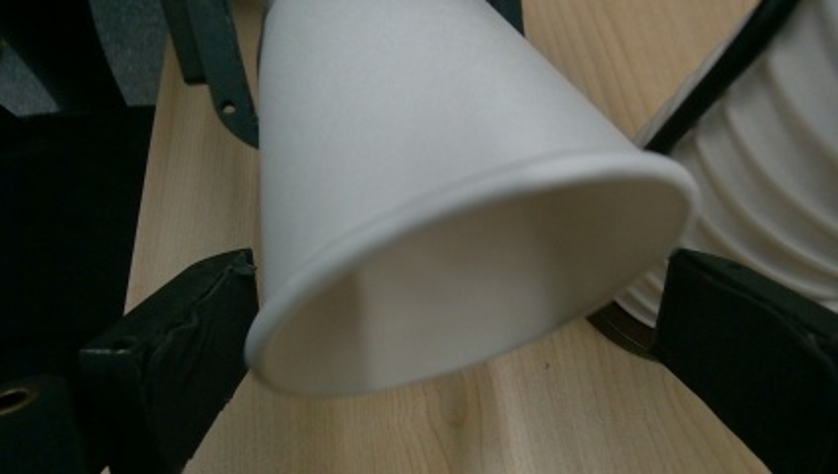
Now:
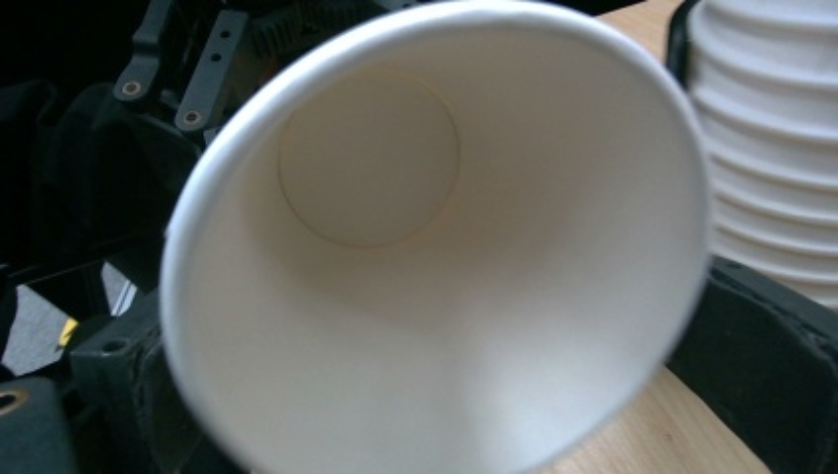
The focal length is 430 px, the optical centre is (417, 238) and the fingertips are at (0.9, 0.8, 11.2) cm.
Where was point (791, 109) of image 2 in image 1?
out of view
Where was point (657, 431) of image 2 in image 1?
[539, 358]
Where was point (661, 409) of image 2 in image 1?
[549, 340]
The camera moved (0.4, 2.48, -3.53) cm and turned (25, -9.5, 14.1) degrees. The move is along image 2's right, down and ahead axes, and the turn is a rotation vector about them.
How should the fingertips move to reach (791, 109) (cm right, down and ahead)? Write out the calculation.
In image 1: out of view, so can't triangulate
Estimated depth ~ 10.5 cm
Right of the camera = (x - centre x) * depth / focal length = (791 - 417) * 10.5 / 430 = 9.1 cm
Down from the camera = (y - centre y) * depth / focal length = (109 - 238) * 10.5 / 430 = -3.1 cm
From the fingertips = (right, down, depth) - fingertips = (9.1, -3.1, 10.5) - (0.9, 0.8, 11.2) = (8.2, -3.9, -0.7) cm
Between the fingers? no
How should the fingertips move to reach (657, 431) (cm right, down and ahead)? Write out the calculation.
In image 1: (539, 358)
Lens distortion: small
Corrected for the turn = (539, 358) rotated by (-25, 9.5, -14.1) degrees = (729, 565)
Disparity in y = 565 - 431 = 134 px
Pixels from centre = 565 - 238 = 327 px
Depth = (focal length * move down - pixels from centre * move ahead) / disparity = (430 * 2.48 - 327 * (-3.53)) / 134 = (1066.4 - (-1154.31)) / 134 = 2220.71 / 134 = 16.6 cm
Right of the camera ~ 9.4 cm
Down from the camera ~ 7.6 cm
From the fingertips = (right, down, depth) - fingertips = (9.4, 7.6, 16.6) - (0.9, 0.8, 11.2) = (8.5, 6.8, 5.4) cm
Between the fingers? no
